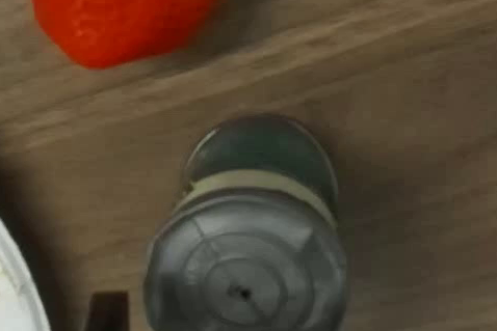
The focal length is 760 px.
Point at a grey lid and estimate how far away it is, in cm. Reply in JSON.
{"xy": [245, 269], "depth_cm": 16.2}
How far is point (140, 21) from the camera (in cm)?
16.7
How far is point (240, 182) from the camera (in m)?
0.165
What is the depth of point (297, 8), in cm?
20.2
